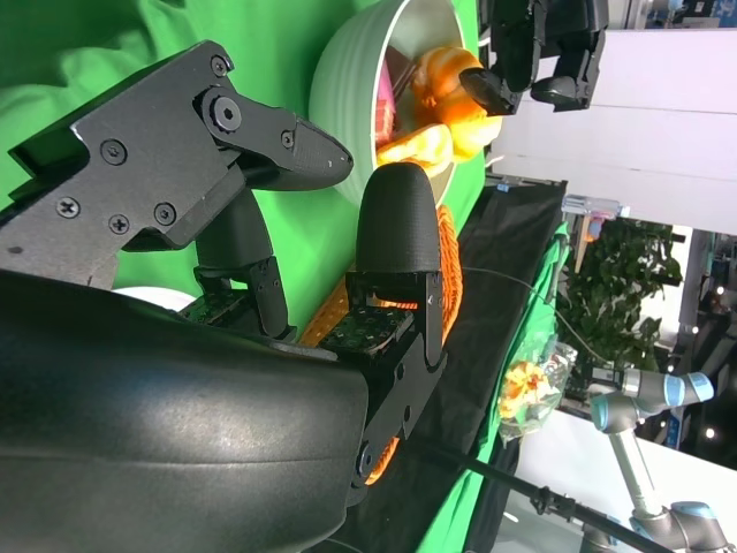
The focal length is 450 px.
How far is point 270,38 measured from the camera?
0.333m

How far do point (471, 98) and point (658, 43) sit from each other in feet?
7.139

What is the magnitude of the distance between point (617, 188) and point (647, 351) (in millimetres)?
2111

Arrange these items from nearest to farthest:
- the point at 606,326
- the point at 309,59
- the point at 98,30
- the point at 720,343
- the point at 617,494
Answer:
the point at 98,30 → the point at 309,59 → the point at 617,494 → the point at 606,326 → the point at 720,343

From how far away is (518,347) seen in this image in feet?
3.532

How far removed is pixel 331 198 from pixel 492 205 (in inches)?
37.13

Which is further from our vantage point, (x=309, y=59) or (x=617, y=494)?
(x=617, y=494)

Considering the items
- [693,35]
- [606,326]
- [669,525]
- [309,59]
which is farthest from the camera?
[606,326]

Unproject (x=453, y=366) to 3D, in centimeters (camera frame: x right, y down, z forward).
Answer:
(18.3, 21.4, 104.9)

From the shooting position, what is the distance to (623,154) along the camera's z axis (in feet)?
8.093

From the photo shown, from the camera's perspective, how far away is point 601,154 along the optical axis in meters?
2.531

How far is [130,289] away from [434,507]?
0.800 metres

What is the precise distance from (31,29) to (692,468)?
7.325ft

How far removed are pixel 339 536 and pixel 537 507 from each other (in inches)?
15.47

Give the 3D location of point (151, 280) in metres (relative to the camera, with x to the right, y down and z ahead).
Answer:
(-0.147, 0.003, 0.292)

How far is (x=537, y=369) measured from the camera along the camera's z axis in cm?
104.0

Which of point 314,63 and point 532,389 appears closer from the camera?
point 314,63

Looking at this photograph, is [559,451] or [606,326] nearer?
[559,451]

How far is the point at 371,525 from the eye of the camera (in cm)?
88.4

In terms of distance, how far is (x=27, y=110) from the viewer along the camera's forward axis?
0.696 ft

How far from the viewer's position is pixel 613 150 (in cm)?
248.1

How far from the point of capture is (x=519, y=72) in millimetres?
341

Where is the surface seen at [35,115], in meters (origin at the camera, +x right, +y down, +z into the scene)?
(-0.166, -0.078, 0.215)
